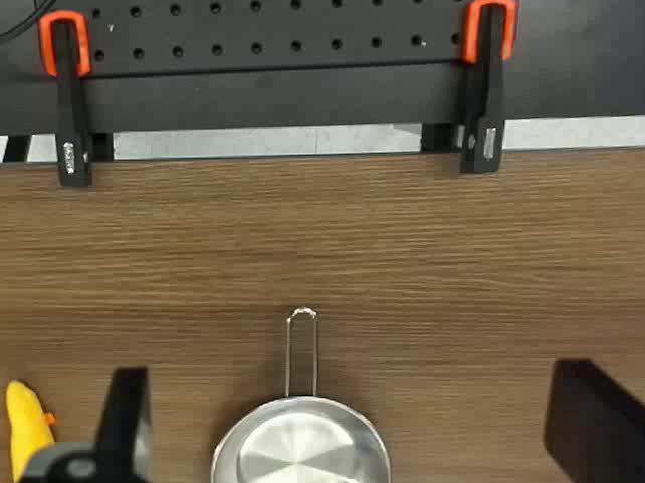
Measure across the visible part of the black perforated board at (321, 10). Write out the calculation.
Real span: about 24.1 cm
Edge pixels: (75, 10), (463, 10)
Span in pixels = 463 - 75 = 388 px
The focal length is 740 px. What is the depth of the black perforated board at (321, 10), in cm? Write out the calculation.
Depth = focal length * real span / span in pixels = 740 * 24.1 / 388 = 46.0 cm
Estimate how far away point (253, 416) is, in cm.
54.7
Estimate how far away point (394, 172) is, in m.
0.50
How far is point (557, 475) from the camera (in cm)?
58.0
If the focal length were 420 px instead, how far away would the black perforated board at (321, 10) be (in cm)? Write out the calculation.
Depth = focal length * real span / span in pixels = 420 * 24.1 / 388 = 26.1 cm
